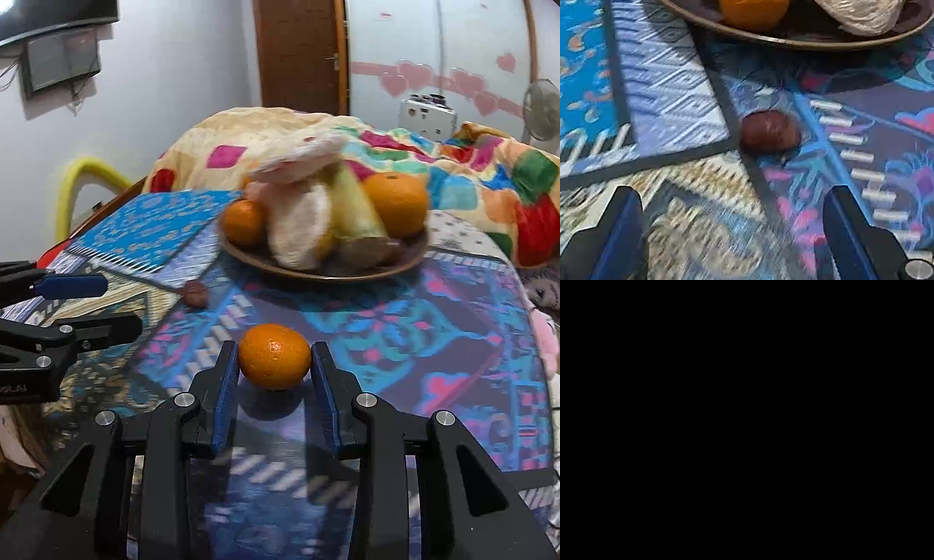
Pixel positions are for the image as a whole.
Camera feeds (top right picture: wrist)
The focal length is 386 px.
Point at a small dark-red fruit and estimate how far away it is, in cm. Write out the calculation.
Position in the image: (769, 131)
Endpoints: (738, 133), (800, 131)
Span in the image = √((800 - 738)² + (133 - 131)²) = 62 px
Real span ≈ 2.6 cm
Distance from the camera = focal length × real span / span in the image = 386 × 2.6 / 62 = 16.2 cm
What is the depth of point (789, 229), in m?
0.136
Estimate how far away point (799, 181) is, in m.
0.150
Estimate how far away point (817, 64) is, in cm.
19.5
